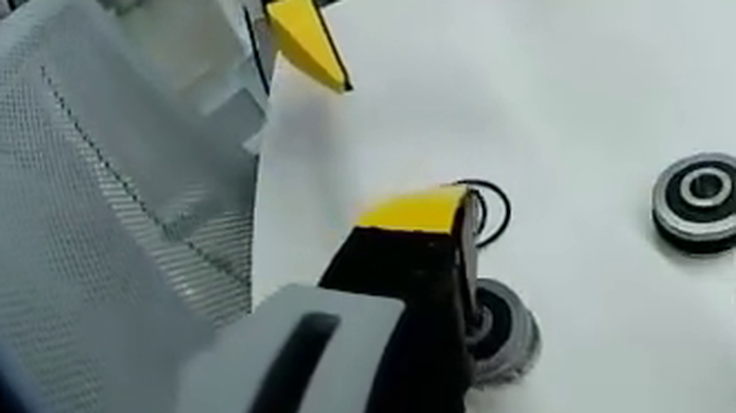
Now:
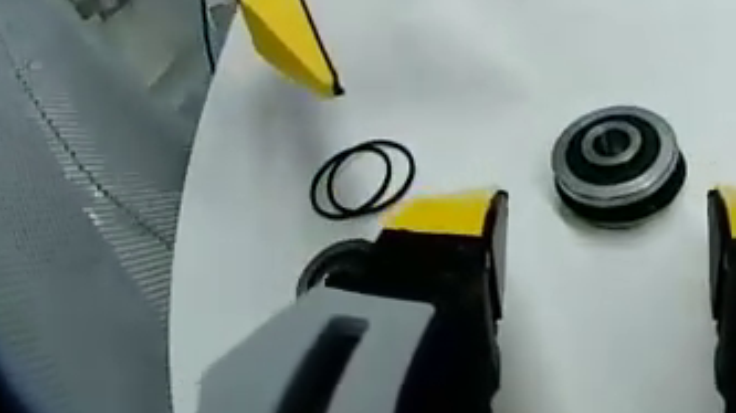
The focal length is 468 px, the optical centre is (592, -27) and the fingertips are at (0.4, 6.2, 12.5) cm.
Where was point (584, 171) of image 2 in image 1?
[681, 211]
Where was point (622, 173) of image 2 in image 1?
[714, 213]
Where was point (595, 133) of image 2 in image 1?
[688, 179]
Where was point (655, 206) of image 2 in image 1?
[730, 239]
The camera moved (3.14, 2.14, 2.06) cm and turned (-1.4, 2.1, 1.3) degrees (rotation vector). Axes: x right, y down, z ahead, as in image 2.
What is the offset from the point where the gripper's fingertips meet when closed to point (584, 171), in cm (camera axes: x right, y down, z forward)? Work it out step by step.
In image 1: (681, 211)
Lens distortion: too large to triangulate
Estimated depth: about 13.8 cm
Right of the camera: about -0.2 cm
Down from the camera: about 6.2 cm
Offset = (right, down, depth) - fingertips = (-0.2, 6.2, 13.8) - (0.4, 6.2, 12.5) = (-0.6, 0.0, 1.3) cm
Between the fingers? maybe
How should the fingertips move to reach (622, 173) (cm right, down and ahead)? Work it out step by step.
In image 1: (714, 213)
Lens distortion: too large to triangulate
Estimated depth: about 13.4 cm
Right of the camera: about 0.9 cm
Down from the camera: about 6.1 cm
Offset = (right, down, depth) - fingertips = (0.9, 6.1, 13.4) - (0.4, 6.2, 12.5) = (0.5, -0.1, 0.9) cm
Between the fingers? maybe
